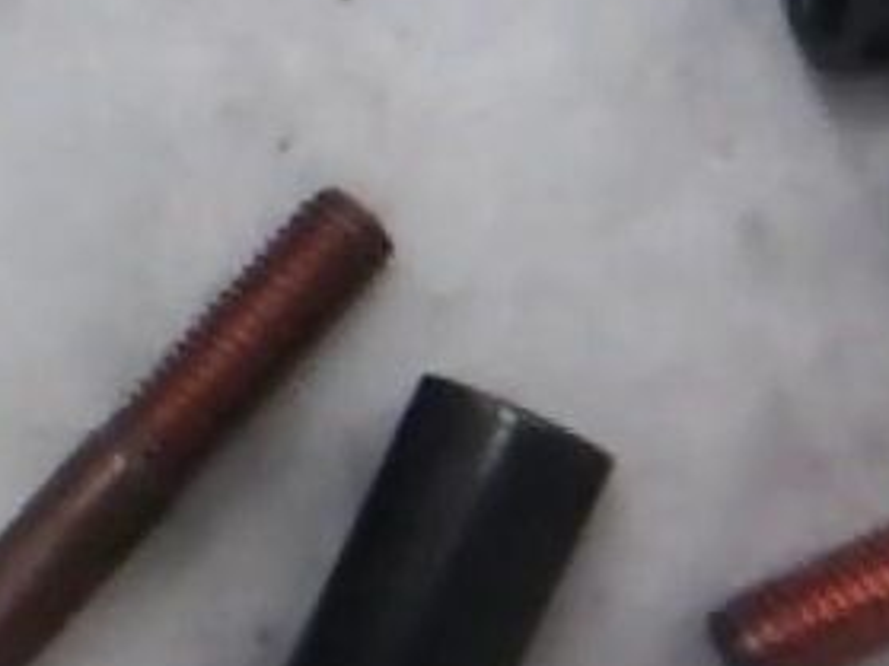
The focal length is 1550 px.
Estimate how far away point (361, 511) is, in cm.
13.3
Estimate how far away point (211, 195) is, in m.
0.139
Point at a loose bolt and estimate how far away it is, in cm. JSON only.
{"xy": [43, 546], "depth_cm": 13.2}
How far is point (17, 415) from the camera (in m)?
0.139
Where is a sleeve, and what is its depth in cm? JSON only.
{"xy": [441, 597], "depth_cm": 12.6}
